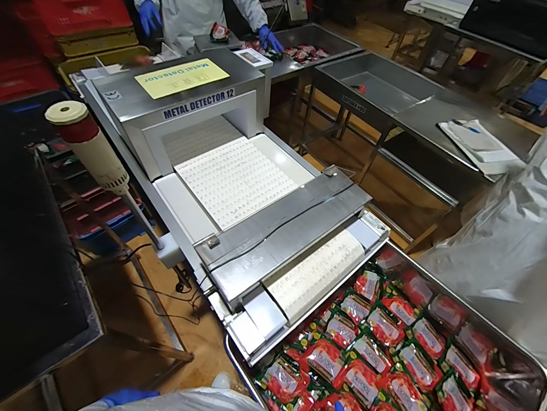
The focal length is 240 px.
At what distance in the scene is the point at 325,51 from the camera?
6.355 feet

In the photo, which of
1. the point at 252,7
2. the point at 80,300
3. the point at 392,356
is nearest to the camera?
the point at 80,300

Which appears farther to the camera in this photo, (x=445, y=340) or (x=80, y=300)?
(x=445, y=340)

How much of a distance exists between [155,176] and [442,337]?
1180 millimetres

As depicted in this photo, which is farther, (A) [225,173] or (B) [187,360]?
(B) [187,360]

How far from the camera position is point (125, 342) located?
1.22 meters

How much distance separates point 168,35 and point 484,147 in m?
1.88

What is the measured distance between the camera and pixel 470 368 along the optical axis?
83.7 centimetres

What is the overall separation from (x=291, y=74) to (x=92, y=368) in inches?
75.62

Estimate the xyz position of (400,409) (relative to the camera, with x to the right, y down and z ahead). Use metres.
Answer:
(0.394, 0.630, 0.732)

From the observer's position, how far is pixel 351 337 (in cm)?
85.0

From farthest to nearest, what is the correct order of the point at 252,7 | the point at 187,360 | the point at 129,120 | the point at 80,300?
the point at 252,7, the point at 187,360, the point at 129,120, the point at 80,300

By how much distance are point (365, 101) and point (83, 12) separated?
6.550 ft

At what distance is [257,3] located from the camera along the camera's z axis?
138.2 cm

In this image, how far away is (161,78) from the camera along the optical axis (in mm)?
769

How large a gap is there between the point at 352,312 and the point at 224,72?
980 millimetres

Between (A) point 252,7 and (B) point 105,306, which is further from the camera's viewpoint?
(A) point 252,7

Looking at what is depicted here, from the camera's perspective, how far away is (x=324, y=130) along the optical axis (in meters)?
2.16

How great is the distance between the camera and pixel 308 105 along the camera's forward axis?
165.6 centimetres

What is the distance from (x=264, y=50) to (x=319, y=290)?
4.864ft

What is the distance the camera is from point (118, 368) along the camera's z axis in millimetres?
1182

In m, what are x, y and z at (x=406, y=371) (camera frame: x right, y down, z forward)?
(0.444, 0.552, 0.790)

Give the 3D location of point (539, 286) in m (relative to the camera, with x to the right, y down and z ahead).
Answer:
(0.690, 0.209, 0.613)
